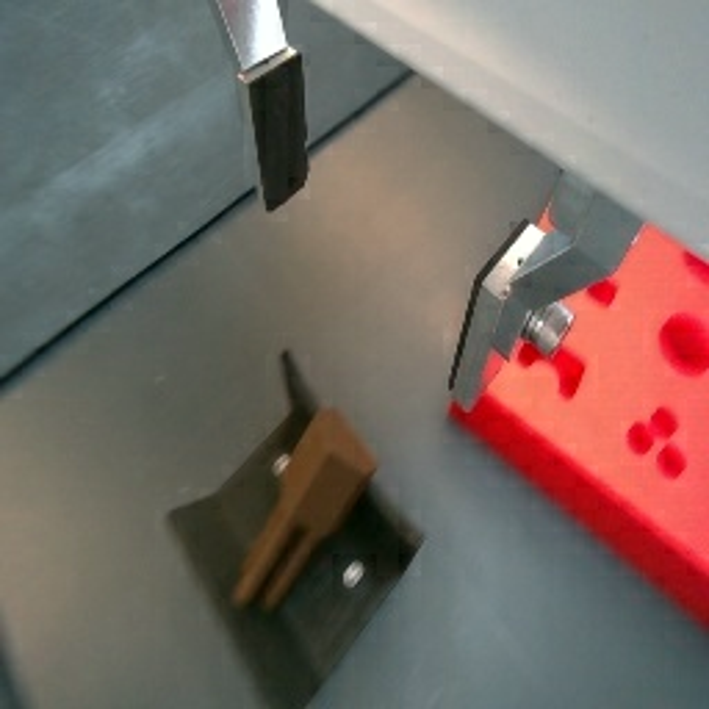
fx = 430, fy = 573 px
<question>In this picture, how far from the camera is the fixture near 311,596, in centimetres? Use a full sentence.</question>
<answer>From where the picture was taken, the fixture near 311,596 is about 28.2 centimetres away.</answer>
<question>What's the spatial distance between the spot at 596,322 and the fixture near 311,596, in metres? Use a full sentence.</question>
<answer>Measured in 3D, the distance from the spot at 596,322 to the fixture near 311,596 is 0.248 metres.</answer>
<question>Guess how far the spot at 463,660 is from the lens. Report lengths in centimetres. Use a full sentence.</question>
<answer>Looking through the camera, the spot at 463,660 is about 27.6 centimetres away.</answer>
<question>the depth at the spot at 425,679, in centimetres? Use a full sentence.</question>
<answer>From the lens, the spot at 425,679 is about 27.1 centimetres away.</answer>
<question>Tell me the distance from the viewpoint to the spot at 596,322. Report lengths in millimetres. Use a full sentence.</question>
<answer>The spot at 596,322 has a depth from the camera of 313 millimetres.</answer>
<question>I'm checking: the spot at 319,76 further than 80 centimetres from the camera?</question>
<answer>no</answer>
